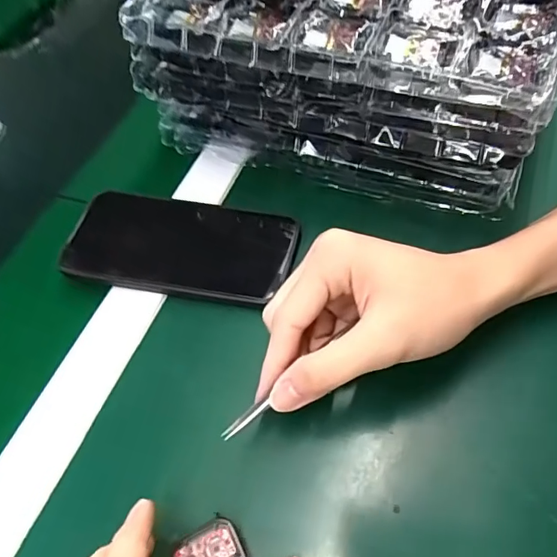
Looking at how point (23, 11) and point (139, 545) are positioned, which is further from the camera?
point (23, 11)

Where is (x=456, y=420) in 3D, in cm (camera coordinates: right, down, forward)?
(12.0, 9.5, 29.8)

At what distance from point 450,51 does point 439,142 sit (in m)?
0.054

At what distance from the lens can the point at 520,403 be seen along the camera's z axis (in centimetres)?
28.7

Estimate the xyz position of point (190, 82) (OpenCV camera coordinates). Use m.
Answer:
(-0.059, -0.136, 0.355)

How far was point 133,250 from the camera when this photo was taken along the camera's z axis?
359 millimetres

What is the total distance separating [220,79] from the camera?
1.123ft

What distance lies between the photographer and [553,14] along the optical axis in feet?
0.993

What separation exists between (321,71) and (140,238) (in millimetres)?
170

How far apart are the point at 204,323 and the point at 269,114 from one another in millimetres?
151

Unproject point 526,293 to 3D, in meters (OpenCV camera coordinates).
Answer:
(0.147, 0.009, 0.262)

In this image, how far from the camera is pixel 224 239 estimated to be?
362 millimetres

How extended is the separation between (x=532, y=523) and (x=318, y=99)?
30.7cm

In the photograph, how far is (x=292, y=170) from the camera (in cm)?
38.6

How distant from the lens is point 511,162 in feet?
0.950

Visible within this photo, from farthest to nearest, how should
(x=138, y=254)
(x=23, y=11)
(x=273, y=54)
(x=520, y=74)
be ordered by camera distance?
(x=23, y=11) → (x=138, y=254) → (x=273, y=54) → (x=520, y=74)

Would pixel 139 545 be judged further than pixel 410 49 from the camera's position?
No

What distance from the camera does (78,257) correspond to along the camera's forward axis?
1.167ft

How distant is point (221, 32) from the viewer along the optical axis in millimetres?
322

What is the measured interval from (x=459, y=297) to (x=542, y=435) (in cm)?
12.3

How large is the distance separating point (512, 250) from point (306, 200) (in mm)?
182

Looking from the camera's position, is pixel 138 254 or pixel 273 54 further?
pixel 138 254

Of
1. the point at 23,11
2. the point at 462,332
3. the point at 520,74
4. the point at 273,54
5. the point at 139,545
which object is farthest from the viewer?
the point at 23,11
